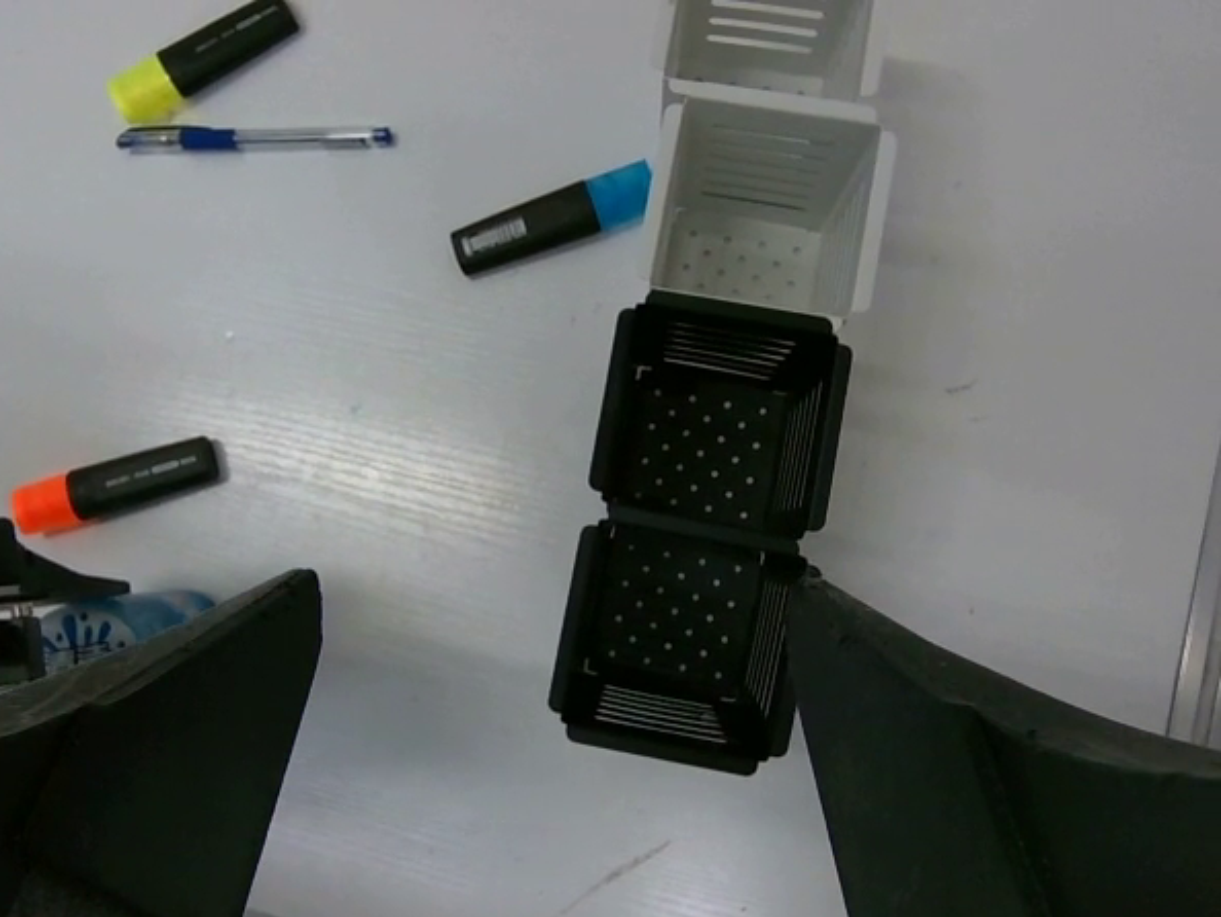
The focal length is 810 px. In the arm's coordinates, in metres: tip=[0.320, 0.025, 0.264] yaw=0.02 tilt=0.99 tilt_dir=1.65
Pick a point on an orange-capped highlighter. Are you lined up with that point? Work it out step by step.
Orange-capped highlighter: pixel (122, 484)
Where the gripper would land if lowered vertically: (602, 585)
Error right in the image: about -0.249 m
Error up in the image: about 0.049 m
Image right, in the arm's axes = (cos(yaw), sin(yaw)) = (cos(0.02), sin(0.02)) = (1.000, 0.020)
Image up, in the arm's axes = (-sin(yaw), cos(yaw)) = (-0.020, 1.000)
Move = error right * image right + error up * image up = -0.249 * (1.000, 0.020) + 0.049 * (-0.020, 1.000) = (-0.250, 0.044) m
New position = tip + move = (0.320, 0.025) + (-0.250, 0.044) = (0.070, 0.069) m
Distance to move = sqrt((-0.250)^2 + 0.044^2) = 0.254 m
Lined up (within 0.02 m)? 0.254 >= 0.02, so no
